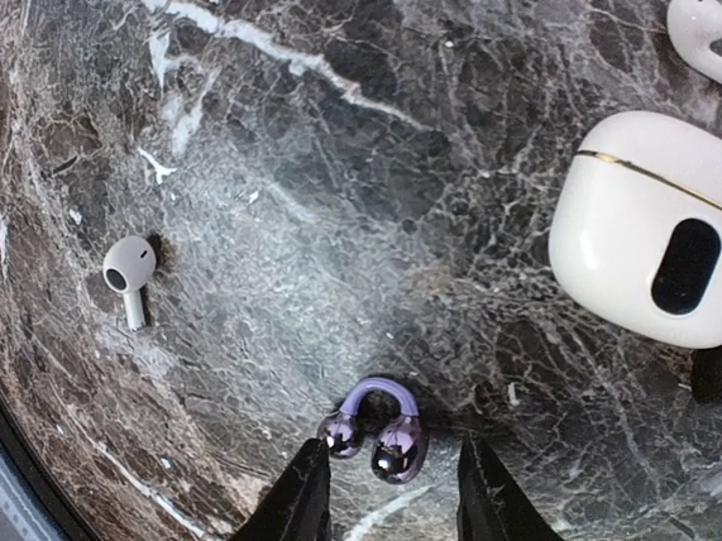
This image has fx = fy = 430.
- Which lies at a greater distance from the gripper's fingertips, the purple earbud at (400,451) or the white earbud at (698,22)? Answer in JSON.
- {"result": "white earbud"}
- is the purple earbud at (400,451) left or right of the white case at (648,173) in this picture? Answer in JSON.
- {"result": "left"}
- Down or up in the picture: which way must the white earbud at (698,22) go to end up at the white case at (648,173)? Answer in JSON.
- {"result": "down"}
